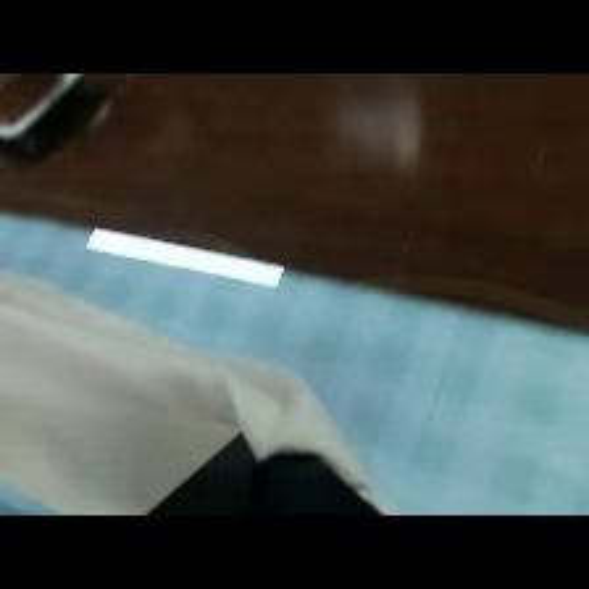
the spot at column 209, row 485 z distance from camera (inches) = 5.8
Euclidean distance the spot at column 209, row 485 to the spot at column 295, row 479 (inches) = 0.9
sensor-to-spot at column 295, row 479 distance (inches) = 6.0
